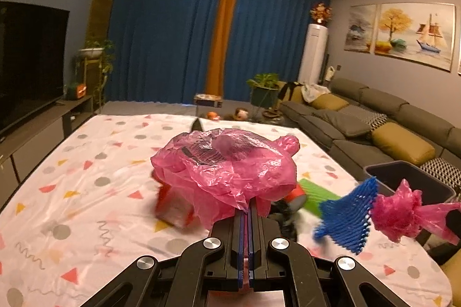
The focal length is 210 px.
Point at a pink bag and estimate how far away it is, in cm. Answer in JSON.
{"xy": [226, 169], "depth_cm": 12.4}
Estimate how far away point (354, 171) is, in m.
1.411
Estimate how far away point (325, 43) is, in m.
3.036
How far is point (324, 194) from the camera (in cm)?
37.2
